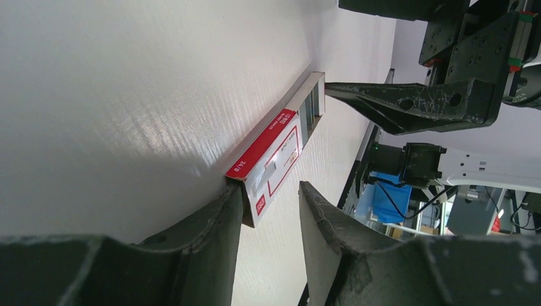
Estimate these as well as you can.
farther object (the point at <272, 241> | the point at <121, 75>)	point at <272, 241>
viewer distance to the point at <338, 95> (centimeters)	22.7
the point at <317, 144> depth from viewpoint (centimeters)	27.5
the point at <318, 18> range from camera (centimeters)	21.2
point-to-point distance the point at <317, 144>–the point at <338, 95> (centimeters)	6.2
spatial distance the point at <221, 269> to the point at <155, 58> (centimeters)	7.4
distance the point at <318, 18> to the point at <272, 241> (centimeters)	17.8
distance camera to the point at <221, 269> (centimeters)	9.0
